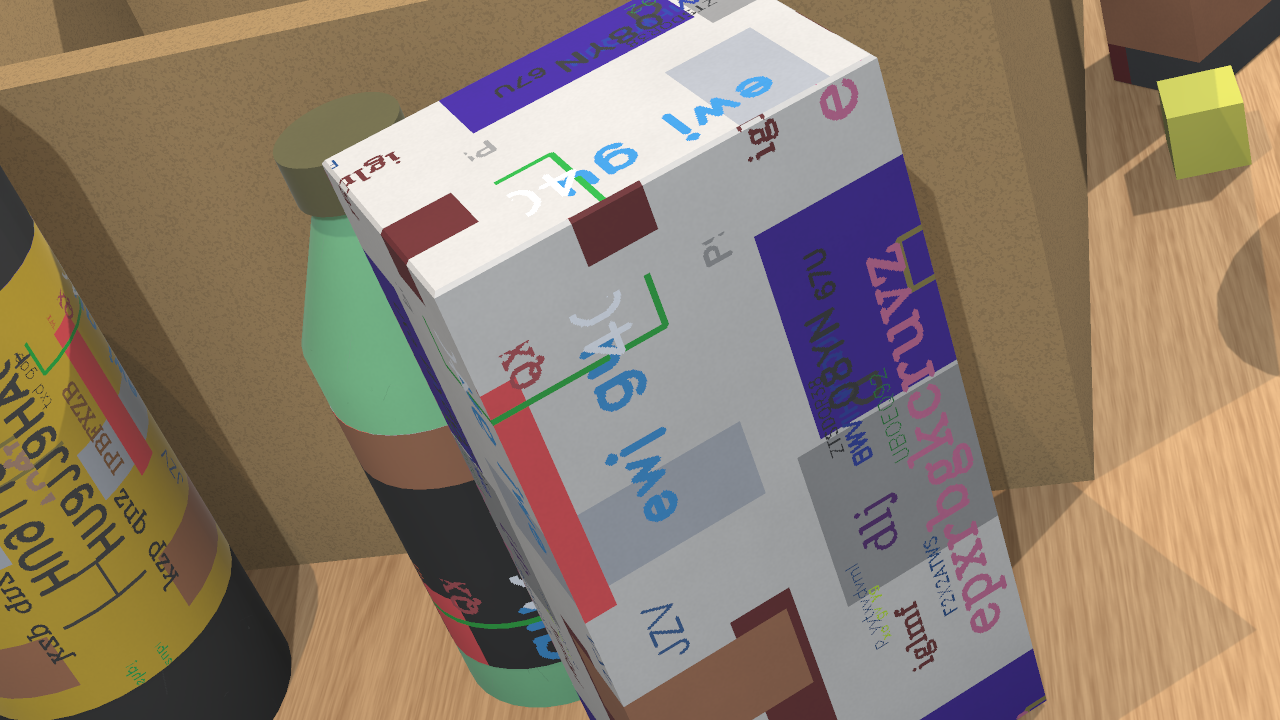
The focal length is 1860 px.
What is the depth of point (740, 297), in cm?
34.3
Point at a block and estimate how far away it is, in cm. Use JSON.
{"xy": [1204, 122], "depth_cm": 56.2}
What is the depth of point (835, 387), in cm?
36.2
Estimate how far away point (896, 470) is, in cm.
37.9
